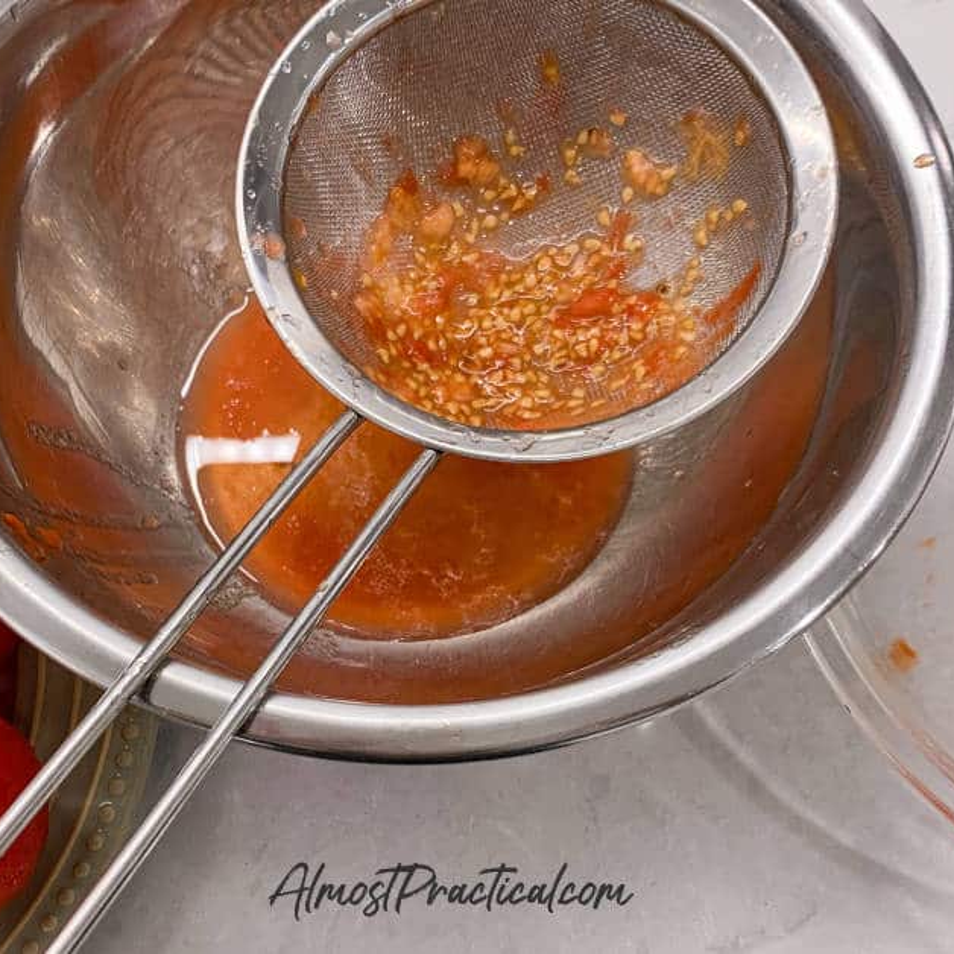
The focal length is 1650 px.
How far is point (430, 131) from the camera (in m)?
0.408
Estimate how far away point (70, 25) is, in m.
0.380
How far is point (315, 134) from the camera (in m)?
0.393
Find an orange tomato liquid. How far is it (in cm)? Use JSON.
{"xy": [430, 543], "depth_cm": 40.1}
